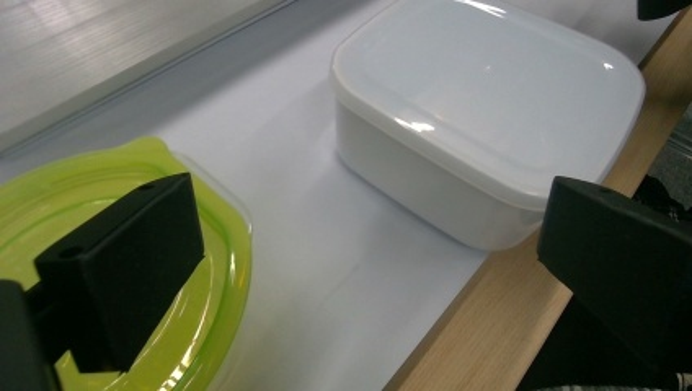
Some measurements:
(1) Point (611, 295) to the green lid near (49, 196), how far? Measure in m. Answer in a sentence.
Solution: The actual distance between point (611, 295) and the green lid near (49, 196) is close to 0.225 meters.
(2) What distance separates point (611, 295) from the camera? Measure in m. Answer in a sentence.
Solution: Looking through the camera, point (611, 295) is about 0.067 meters away.
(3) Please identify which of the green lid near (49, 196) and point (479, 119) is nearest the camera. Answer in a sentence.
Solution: In this photo, of the green lid near (49, 196) and point (479, 119), the one closer to the camera is point (479, 119).
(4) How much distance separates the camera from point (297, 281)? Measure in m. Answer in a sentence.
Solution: Point (297, 281) lies at roughly 0.173 meters from the camera.
